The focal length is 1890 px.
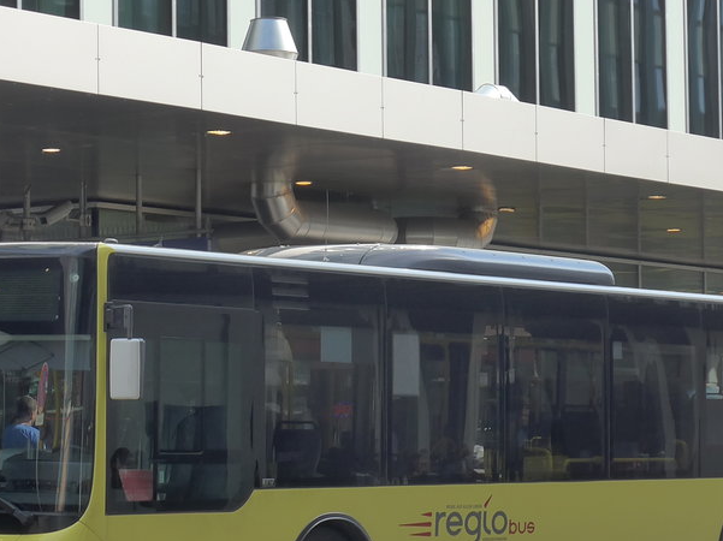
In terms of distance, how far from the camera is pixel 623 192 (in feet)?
81.5

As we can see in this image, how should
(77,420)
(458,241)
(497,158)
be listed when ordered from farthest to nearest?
(458,241) → (497,158) → (77,420)

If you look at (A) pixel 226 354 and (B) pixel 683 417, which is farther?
(B) pixel 683 417

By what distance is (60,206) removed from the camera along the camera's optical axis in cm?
2426

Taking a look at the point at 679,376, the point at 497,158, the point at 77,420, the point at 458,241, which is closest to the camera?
the point at 77,420

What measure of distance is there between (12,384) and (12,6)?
292 inches

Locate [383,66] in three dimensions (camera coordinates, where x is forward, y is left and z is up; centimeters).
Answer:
(2251, -26, 242)

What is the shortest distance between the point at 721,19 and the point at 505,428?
563 inches

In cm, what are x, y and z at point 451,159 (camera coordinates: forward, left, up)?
(2160, -103, 127)

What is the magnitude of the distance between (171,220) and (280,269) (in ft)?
37.7

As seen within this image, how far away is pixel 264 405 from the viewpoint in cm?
1328

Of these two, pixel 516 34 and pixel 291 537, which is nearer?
pixel 291 537

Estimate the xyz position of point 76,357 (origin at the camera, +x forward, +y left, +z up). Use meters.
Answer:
(12.13, 1.83, -0.56)

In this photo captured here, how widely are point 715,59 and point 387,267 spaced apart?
568 inches

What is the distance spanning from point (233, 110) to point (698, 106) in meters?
10.7

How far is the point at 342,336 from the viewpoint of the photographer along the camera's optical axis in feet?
45.9

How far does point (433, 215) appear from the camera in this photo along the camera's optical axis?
25.7 meters

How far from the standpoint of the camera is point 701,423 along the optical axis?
56.3 ft

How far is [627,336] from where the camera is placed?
1648cm

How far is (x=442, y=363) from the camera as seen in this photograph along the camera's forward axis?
1470 centimetres

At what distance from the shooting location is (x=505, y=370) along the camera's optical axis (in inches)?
600

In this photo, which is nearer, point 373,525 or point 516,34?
point 373,525

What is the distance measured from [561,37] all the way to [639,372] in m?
9.50
